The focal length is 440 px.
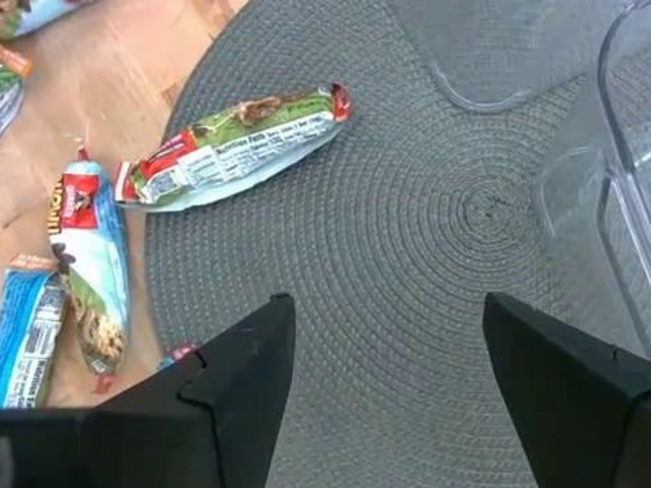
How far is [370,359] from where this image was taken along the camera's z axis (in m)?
0.224

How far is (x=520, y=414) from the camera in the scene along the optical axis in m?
0.086

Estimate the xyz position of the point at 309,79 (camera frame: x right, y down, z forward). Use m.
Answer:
(-0.009, -0.094, 0.253)

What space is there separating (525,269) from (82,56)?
29.1 centimetres

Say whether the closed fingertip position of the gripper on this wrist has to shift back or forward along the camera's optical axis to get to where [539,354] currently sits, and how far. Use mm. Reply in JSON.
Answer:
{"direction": "back", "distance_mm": 31}

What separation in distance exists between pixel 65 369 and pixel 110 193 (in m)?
0.099

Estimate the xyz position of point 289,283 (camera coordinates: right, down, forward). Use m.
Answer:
(-0.019, 0.021, 0.237)

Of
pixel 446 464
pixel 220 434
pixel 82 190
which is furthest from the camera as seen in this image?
pixel 82 190

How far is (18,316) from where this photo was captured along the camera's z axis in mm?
240

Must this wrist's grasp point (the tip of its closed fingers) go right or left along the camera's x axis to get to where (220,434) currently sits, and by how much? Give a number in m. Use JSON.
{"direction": "left", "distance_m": 0.034}

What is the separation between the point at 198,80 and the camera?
265 mm

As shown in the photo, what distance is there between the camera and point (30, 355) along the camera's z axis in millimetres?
237

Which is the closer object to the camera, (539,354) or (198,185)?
(539,354)

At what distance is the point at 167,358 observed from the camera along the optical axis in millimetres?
227

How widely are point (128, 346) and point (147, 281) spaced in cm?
3.6

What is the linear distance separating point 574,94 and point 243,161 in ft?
0.591

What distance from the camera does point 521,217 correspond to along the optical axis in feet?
0.721

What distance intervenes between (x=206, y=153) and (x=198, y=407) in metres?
0.193

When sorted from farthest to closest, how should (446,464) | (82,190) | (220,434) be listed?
(82,190) → (446,464) → (220,434)

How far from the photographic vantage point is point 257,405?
7.9 centimetres

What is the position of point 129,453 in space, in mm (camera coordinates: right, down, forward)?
(-19, 20, 44)

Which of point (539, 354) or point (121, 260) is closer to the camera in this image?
point (539, 354)

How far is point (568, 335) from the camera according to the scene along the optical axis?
0.252 ft

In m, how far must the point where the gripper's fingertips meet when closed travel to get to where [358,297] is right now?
0.122

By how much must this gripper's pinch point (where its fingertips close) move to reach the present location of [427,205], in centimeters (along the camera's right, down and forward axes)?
(3.5, -3.9, 12.2)

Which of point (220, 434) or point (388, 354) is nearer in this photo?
point (220, 434)

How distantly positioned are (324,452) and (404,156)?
15.8 centimetres
